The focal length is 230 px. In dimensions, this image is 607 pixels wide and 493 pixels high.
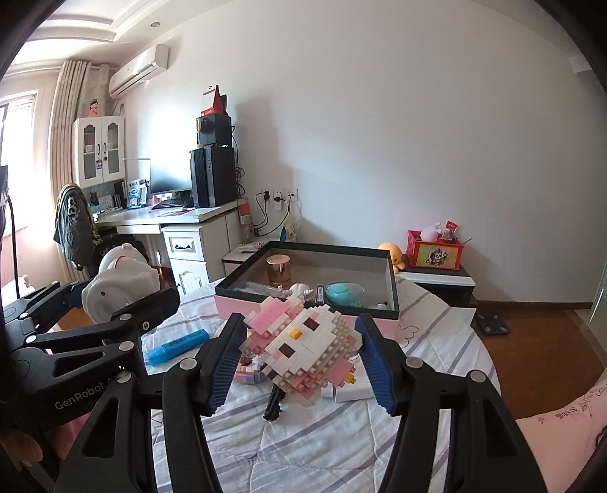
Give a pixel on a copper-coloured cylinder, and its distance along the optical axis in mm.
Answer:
(279, 270), 452 mm

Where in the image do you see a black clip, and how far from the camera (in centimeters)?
[275, 406], 20.8 centimeters

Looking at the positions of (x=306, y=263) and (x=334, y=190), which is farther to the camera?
(x=334, y=190)

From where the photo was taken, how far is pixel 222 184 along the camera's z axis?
134.5 cm

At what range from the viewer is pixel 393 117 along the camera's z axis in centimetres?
117.0

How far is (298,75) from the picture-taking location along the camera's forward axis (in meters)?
1.200

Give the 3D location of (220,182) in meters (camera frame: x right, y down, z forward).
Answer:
(-0.482, -0.476, 1.325)

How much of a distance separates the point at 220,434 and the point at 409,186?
4.917 feet

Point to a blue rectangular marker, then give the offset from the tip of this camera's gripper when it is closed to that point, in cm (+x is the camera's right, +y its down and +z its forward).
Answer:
(176,346), offset (-17.6, 8.7, 15.6)

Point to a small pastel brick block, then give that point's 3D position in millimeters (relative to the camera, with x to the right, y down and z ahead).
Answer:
[249,370], at (-58, 128, 246)

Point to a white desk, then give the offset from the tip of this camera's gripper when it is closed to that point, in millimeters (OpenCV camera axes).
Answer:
(182, 231), offset (-642, -190, 1040)

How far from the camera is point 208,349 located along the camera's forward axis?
8.6cm

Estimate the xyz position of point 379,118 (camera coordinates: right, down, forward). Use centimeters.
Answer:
(49.9, -87.6, 119.3)

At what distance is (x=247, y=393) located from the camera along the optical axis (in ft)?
0.773

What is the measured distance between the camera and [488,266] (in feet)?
4.278

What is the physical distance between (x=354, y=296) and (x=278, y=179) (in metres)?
1.287

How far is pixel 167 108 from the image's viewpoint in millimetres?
1483

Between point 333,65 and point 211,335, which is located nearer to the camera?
point 211,335

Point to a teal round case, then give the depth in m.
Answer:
[343, 294], 0.381 m

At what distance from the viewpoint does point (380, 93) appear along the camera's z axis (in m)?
1.127

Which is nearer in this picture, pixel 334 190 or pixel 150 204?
pixel 334 190

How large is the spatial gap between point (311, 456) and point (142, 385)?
184 mm

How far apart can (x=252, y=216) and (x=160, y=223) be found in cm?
64.4
